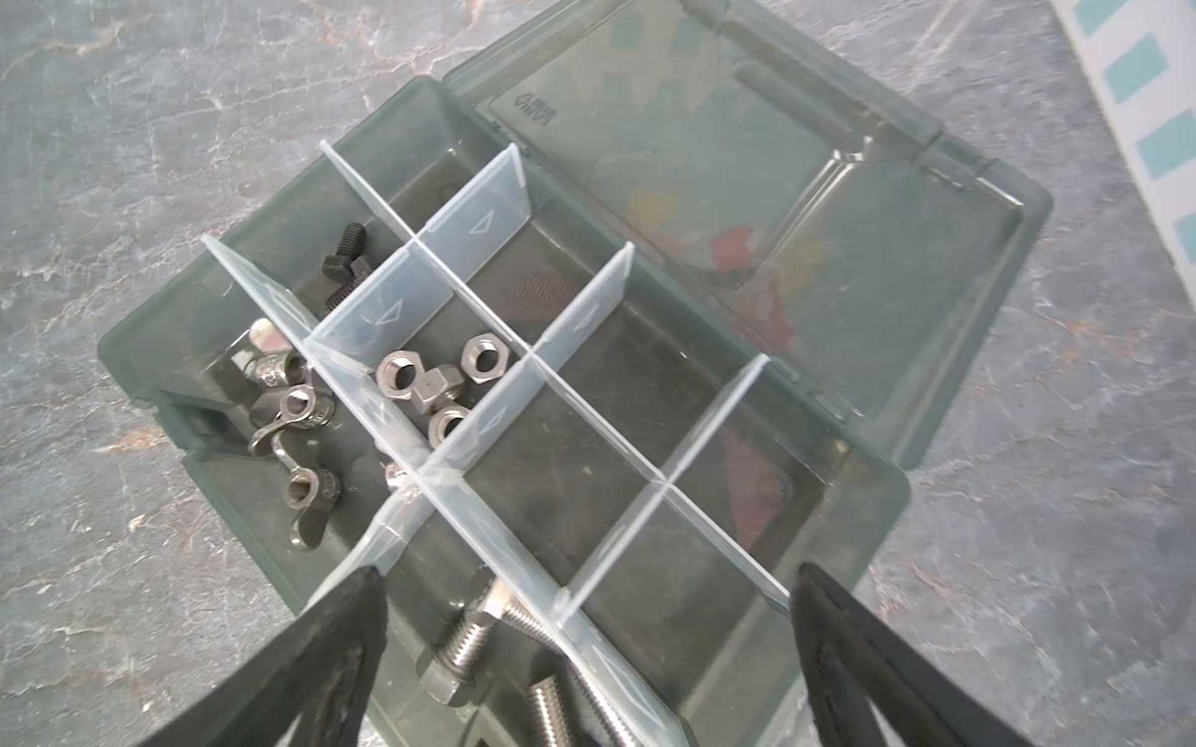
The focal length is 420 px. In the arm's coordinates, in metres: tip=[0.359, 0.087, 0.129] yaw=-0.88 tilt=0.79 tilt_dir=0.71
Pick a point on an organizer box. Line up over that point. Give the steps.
Organizer box: at (149, 363)
Where the gripper would land: (588, 562)
Gap right in the picture ≈ -0.207 m
Gap up in the picture ≈ 0.082 m
Picture right, in the arm's axes = (cos(yaw), sin(yaw)) = (cos(-0.88), sin(-0.88)) = (0.637, -0.771)
Picture up, in the arm's axes = (-sin(yaw), cos(yaw)) = (0.771, 0.637)
Move = gap right × picture right + gap up × picture up = -0.207 × (0.637, -0.771) + 0.082 × (0.771, 0.637) = (-0.069, 0.212) m
New position = tip + move = (0.359, 0.087) + (-0.069, 0.212) = (0.290, 0.299) m
Distance to move = √((-0.069)² + 0.212²) = 0.223 m
Lined up before the move (within 0.02 m)? 0.223 ≥ 0.02, so no
